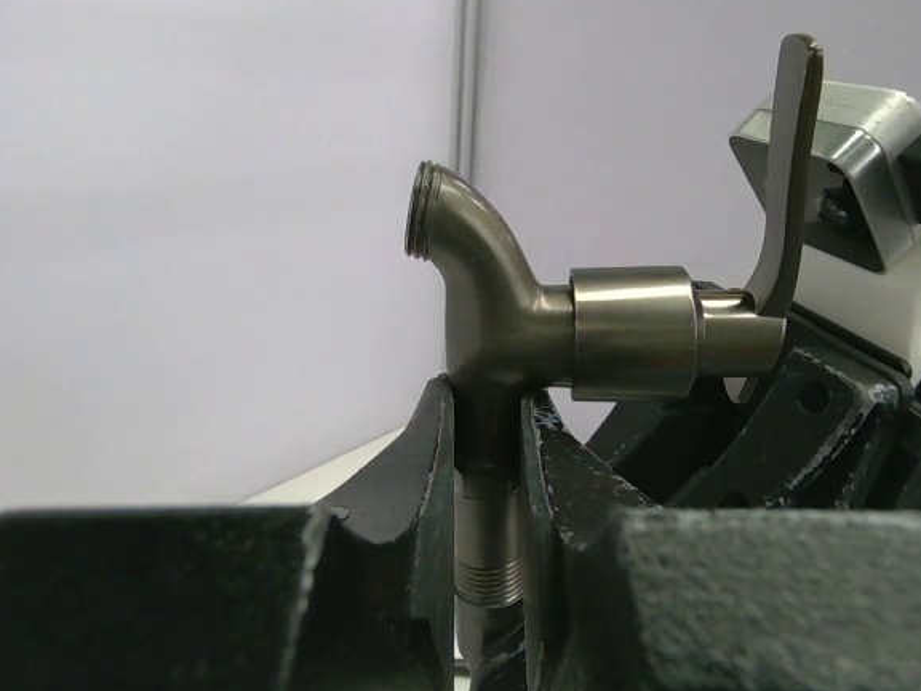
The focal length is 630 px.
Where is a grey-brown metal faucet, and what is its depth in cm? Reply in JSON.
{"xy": [530, 315], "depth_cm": 12.5}
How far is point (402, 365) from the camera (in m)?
0.93
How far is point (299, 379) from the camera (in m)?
0.80
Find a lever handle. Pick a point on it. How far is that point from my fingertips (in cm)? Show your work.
Where the fingertips would meet: at (494, 395), depth ≈ 14.9 cm
Lever handle: at (789, 170), depth ≈ 12.0 cm
Ahead = object depth - fingertip depth = 12.0 - 14.9 = -2.9 cm
Right of the fingertips ≈ 5.7 cm
Down from the fingertips ≈ -4.7 cm
Straight-line distance = √(ahead² + right² + down²) = √((-2.9)² + 5.7² + (-4.7)²) = 7.9 cm
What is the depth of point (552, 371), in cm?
12.7
